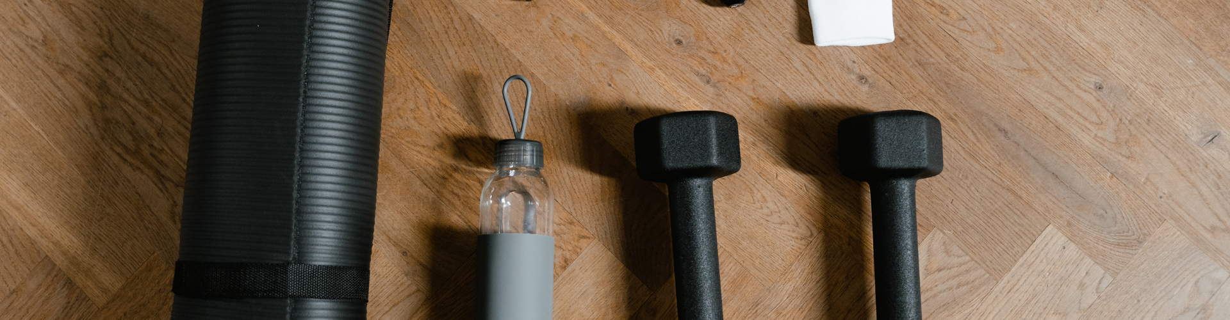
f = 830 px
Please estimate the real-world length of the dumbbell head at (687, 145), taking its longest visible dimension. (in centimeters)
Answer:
It comes to about 8.9cm.
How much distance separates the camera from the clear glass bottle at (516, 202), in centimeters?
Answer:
77.6cm from the camera.
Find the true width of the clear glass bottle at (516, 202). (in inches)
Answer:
About 2.7in, judging by the image.
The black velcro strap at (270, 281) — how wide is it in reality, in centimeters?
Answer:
2.5cm wide.
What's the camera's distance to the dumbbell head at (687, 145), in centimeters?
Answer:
About 71.4cm.
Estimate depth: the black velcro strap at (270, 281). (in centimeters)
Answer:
63.2cm.
